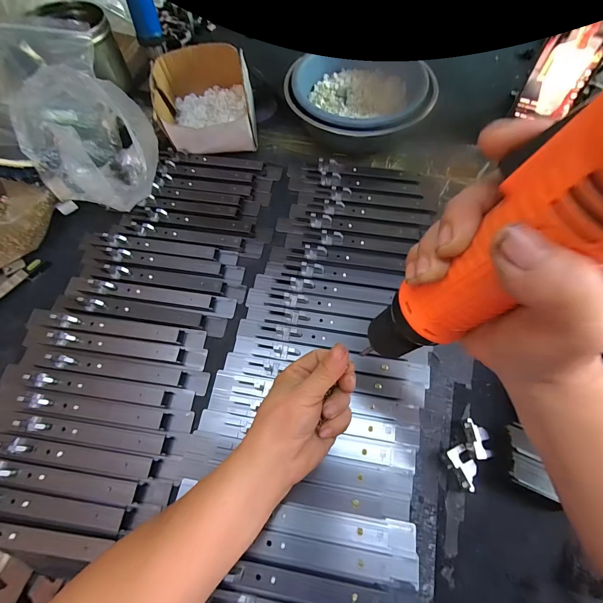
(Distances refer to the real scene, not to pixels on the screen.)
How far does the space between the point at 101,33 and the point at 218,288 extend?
0.465m

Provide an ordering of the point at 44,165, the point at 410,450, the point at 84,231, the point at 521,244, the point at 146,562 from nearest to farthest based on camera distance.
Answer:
the point at 521,244
the point at 146,562
the point at 410,450
the point at 44,165
the point at 84,231

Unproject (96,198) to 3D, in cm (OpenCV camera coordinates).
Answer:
(-25.1, -12.7, 39.9)

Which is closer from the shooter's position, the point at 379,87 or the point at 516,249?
the point at 516,249

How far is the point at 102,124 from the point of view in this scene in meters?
0.467

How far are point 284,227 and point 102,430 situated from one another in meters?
0.319

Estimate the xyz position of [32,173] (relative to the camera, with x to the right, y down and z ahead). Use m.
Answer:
(-0.369, -0.175, 0.446)

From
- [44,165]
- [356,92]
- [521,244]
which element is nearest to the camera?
[521,244]

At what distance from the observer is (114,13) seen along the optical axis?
587mm

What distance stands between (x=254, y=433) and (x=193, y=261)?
25.0cm

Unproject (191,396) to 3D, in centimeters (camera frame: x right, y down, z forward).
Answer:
(-11.7, 10.2, 34.8)

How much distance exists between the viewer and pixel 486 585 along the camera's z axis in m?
0.277

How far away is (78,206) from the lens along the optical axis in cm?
48.4

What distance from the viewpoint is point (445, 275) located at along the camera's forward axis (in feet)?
0.484

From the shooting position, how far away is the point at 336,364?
10.22 inches

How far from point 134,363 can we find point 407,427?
300 millimetres

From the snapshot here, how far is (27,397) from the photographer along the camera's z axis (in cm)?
33.9

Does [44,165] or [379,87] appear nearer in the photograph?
[44,165]

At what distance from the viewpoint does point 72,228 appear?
46.3 cm

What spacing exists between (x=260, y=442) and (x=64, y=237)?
0.414 m

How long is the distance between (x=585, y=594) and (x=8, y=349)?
625mm

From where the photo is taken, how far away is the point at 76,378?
34.9cm

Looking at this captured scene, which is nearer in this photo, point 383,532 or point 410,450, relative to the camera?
point 383,532
